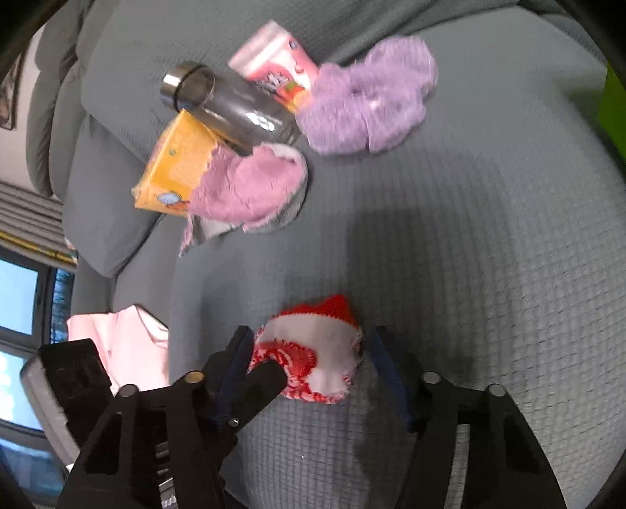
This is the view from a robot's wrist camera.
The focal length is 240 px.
range to the spot at (480, 184) ... 0.100 meters
depth separation the spot at (238, 117) to the spot at (121, 233) ... 0.264 meters
the spot at (222, 262) depth from viewpoint ... 0.240 meters
Distance (the spot at (222, 262), the spot at (238, 117)) ... 0.150 meters
